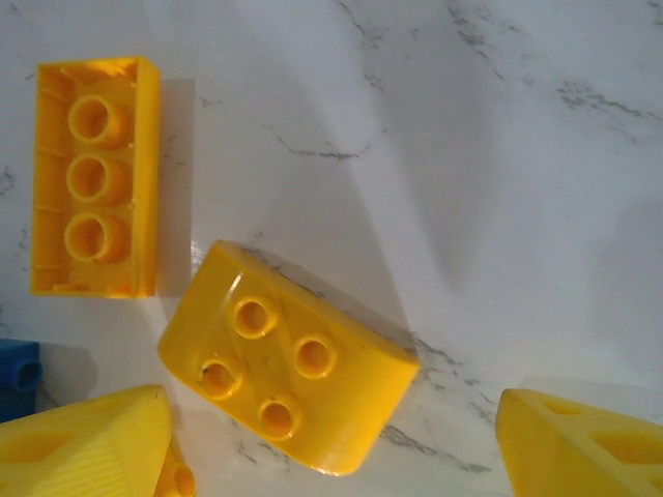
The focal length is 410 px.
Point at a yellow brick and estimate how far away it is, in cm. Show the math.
Position in the image: (309, 378)
Edges: (181, 300), (383, 426)
Size in pixels = √((383 − 181)² + (426 − 300)²) = 238 px
Real size ≈ 5.6 cm
Depth = focal length × real size / size in pixels = 410 × 5.6 / 238 = 9.6 cm
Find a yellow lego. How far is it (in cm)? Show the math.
Position in the image: (97, 106)
Edges: (92, 295), (97, 60)
Size in pixels = √((97 − 92)² + (295 − 60)²) = 235 px
Real size ≈ 6.3 cm
Depth = focal length × real size / size in pixels = 410 × 6.3 / 235 = 11.0 cm
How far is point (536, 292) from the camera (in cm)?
10.2
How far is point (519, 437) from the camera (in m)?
0.083
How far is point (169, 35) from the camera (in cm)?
12.0
